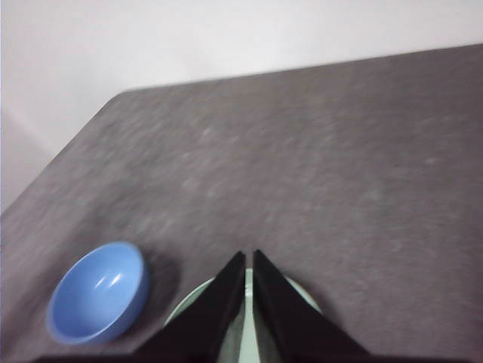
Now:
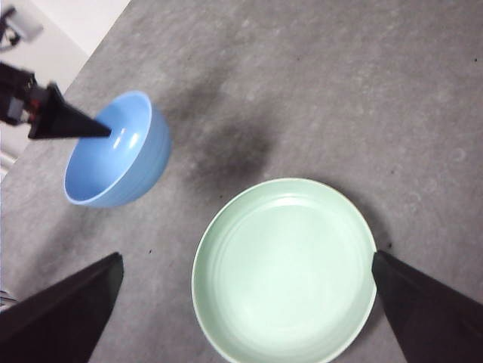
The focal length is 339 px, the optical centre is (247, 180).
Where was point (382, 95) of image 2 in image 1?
[326, 194]
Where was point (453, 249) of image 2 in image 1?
[400, 334]
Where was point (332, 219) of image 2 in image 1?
hidden
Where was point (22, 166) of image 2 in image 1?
out of view
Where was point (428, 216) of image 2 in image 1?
[375, 303]
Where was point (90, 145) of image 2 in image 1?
moved
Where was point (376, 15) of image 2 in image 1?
[317, 129]
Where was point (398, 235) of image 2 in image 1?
[351, 324]
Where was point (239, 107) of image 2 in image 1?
[200, 203]
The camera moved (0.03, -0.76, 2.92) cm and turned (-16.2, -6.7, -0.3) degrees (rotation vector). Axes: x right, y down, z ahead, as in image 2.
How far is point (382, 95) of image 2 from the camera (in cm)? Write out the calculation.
In image 1: (326, 194)
Lens distortion: small
Without the rotation = (326, 194) rotated by (16.2, 6.7, 0.3) degrees = (373, 96)
Shift in x = 373 − 382 = -9 px, too small to triangulate
Estimated depth ≈ 42.2 cm
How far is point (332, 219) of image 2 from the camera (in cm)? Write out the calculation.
In image 1: hidden, so can't triangulate
Estimated depth ≈ 36.6 cm
